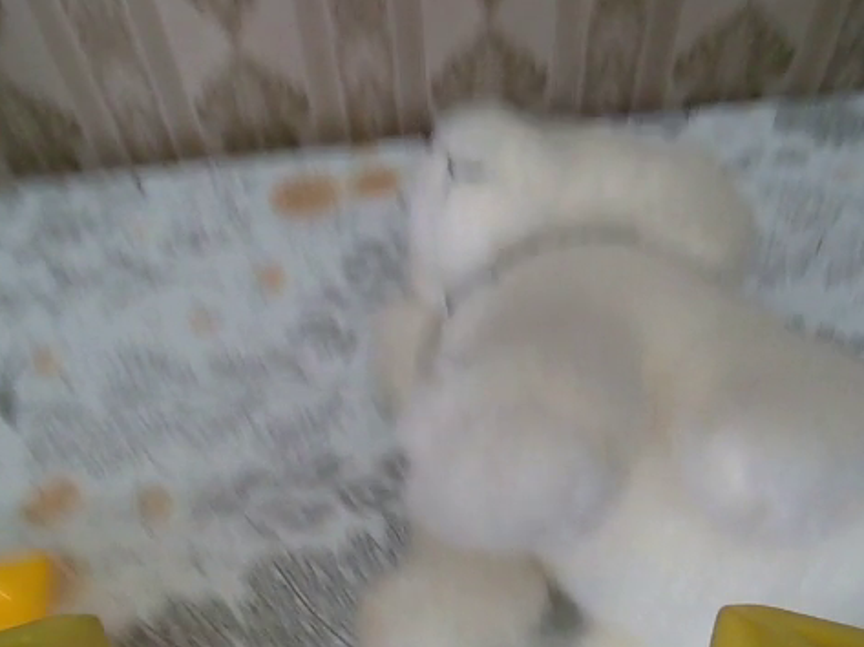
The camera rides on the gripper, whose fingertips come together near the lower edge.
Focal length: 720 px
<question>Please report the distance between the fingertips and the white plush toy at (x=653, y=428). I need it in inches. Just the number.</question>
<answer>3.8</answer>
